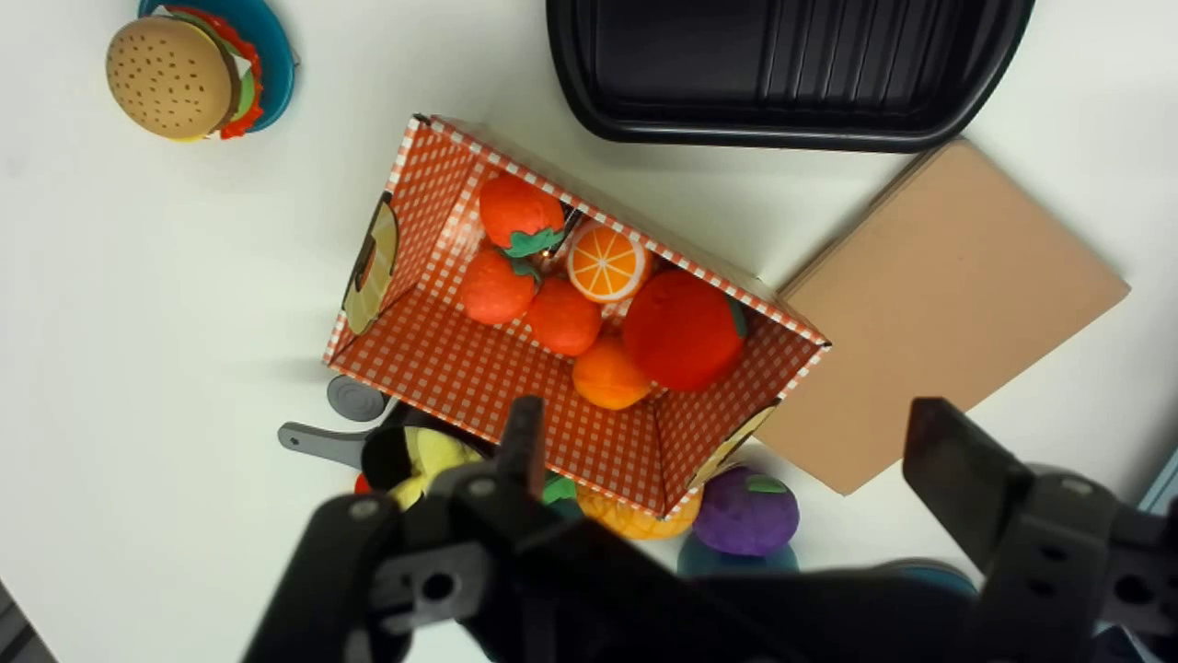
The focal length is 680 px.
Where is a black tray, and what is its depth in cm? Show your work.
Pixel: (696, 60)
Endpoints: (558, 77), (1002, 77)
Size in pixels = 1002 - 558 = 444 px
True size ≈ 25.0 cm
Depth = focal length · true size / size in pixels = 680 · 25.0 / 444 = 38.3 cm
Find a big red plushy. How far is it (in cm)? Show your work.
Pixel: (682, 331)
Endpoints: (631, 304), (735, 365)
Size in pixels = √((735 - 631)² + (365 - 304)²) = 121 px
True size ≈ 7.7 cm
Depth = focal length · true size / size in pixels = 680 · 7.7 / 121 = 43.3 cm
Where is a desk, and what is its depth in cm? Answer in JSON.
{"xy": [147, 313], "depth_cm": 54.5}
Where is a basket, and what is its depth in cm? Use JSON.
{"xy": [465, 358], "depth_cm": 48.4}
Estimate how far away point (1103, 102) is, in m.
0.406
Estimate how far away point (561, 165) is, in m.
0.451
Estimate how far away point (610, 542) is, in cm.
9.4
